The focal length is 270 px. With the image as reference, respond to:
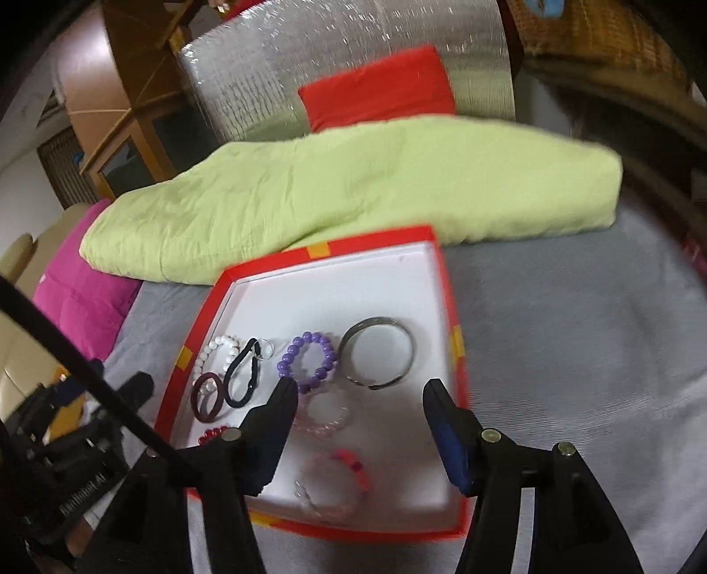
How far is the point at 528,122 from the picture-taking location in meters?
0.564

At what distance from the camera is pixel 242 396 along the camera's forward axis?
0.216m

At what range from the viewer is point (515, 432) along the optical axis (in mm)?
146

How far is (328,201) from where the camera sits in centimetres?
28.3

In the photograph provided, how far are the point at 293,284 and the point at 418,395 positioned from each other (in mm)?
186

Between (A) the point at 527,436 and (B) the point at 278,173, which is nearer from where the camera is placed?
(A) the point at 527,436

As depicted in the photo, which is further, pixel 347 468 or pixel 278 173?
pixel 278 173

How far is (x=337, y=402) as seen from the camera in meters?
0.192

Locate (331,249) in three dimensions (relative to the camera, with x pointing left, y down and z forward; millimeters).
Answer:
(30, -67, 290)

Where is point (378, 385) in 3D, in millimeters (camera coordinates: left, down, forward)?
(-15, 54, 192)

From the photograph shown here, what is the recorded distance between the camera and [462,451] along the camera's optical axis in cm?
7.4

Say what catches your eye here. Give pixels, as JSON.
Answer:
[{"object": "clear pink bracelet", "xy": [323, 413]}]

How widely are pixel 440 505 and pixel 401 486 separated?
0.029 m

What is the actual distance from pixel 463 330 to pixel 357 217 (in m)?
0.164

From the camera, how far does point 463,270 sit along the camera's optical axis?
25.0 cm

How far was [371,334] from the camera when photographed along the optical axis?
225mm

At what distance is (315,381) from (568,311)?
0.228 m

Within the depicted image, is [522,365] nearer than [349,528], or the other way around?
[349,528]
